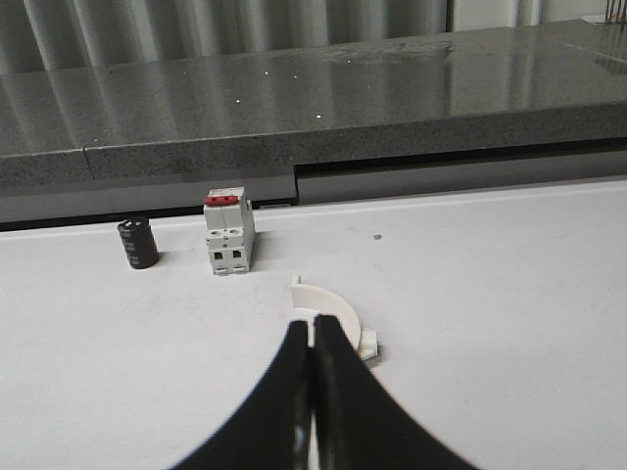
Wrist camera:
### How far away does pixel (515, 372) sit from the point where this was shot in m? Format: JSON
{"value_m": 0.328}

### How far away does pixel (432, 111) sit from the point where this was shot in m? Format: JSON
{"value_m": 0.547}

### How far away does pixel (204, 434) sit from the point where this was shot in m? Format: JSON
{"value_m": 0.309}

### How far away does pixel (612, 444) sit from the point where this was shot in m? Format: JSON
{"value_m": 0.276}

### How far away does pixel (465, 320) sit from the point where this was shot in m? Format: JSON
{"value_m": 0.378}

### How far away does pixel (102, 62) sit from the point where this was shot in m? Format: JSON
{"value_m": 1.086}

